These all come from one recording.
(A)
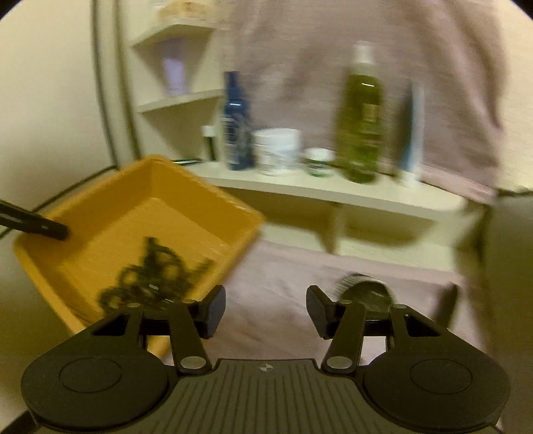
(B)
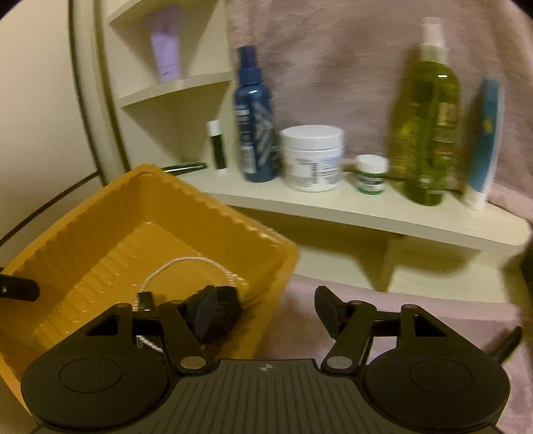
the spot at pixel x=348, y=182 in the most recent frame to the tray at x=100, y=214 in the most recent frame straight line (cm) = 26.7
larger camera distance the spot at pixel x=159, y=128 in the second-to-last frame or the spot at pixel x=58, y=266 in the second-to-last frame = spot at pixel x=159, y=128 in the second-to-last frame
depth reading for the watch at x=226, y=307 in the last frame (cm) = 20.6
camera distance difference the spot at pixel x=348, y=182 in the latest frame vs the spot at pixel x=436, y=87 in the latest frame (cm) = 10.5
